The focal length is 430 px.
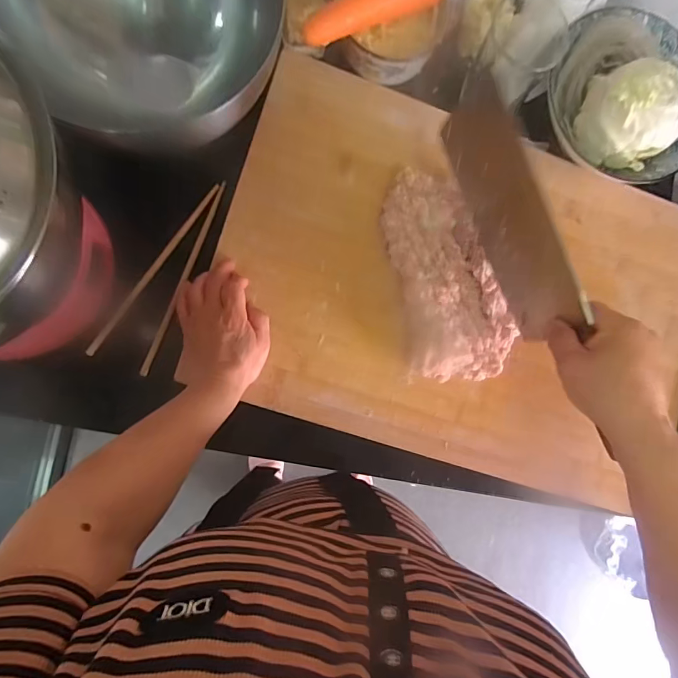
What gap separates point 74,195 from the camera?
0.370 m

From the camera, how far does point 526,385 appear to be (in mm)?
491

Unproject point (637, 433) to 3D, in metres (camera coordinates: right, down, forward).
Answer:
(0.209, 0.067, 0.288)

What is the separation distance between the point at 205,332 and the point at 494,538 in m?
1.140

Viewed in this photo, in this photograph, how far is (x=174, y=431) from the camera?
0.362 m

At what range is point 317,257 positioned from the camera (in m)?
0.506

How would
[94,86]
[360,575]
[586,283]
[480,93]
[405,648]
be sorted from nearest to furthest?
[405,648] → [360,575] → [480,93] → [94,86] → [586,283]

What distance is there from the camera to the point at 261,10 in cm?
46.5

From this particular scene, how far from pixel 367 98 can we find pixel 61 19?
0.970 ft

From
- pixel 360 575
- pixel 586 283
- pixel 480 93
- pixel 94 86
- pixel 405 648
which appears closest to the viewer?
pixel 405 648

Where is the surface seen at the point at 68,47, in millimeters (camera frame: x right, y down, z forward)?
(-247, -262, 450)

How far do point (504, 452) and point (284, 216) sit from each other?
1.205ft

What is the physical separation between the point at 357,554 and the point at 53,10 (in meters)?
0.529

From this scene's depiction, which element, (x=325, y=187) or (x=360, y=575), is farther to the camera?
(x=325, y=187)

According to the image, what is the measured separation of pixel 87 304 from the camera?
46.9 centimetres

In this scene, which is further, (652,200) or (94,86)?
(652,200)

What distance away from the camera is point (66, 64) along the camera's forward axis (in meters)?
0.449

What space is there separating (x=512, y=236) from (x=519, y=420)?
0.734 ft

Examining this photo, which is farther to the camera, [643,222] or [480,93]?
[643,222]

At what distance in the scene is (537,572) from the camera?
1.149 meters

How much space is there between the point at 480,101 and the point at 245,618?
0.379 metres

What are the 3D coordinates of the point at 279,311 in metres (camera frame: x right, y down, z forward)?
(-0.063, -0.026, 0.490)

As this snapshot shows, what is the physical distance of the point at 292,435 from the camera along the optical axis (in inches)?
32.24
